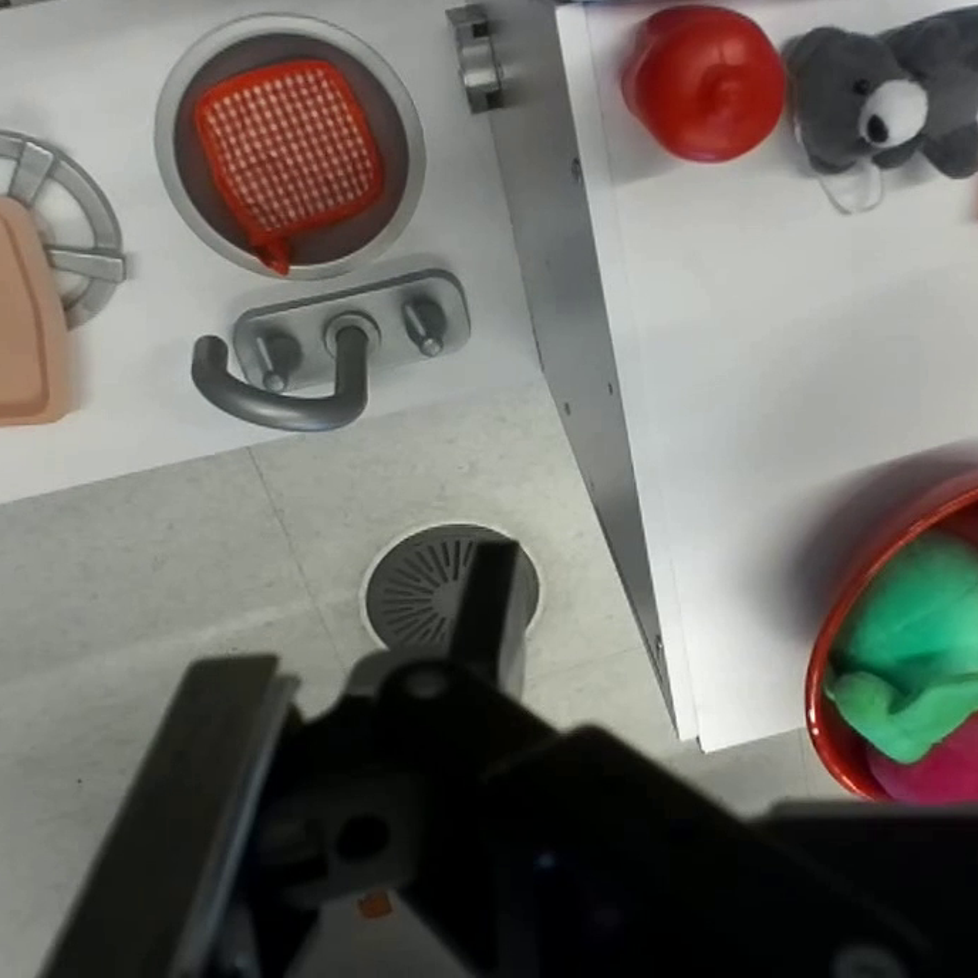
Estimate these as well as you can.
For a person facing the camera, which one is on their left, the red checkered potholder at x=290, y=152 or the grey plush animal at x=867, y=95?
A. the red checkered potholder
B. the grey plush animal
B.
Suppose the red checkered potholder at x=290, y=152 and the green toy at x=930, y=609 switched positions. On which side of the red checkered potholder at x=290, y=152 would the green toy at x=930, y=609 then be, right or left?
A. right
B. left
B.
Held up as a printed transparency and seen from its printed side, which side of the grey plush animal at x=867, y=95 would the red toy bell pepper at x=707, y=81 be on, left or right?
A. left
B. right
A.
Under the convention that brightness falls off with distance from the lens in a depth image, which object shows up more brightly, the grey plush animal at x=867, y=95 or the grey faucet at x=303, y=412?
A. the grey plush animal
B. the grey faucet
A.
If each object's y is its pixel distance from the top edge of the image, which is nearer zero, the grey faucet at x=303, y=412 or the red toy bell pepper at x=707, y=81?
A. the grey faucet
B. the red toy bell pepper
B.
After rotating this photo by 180 degrees, is the green toy at x=930, y=609 to the left or right of the red toy bell pepper at x=707, y=81?
A. right
B. left
B.
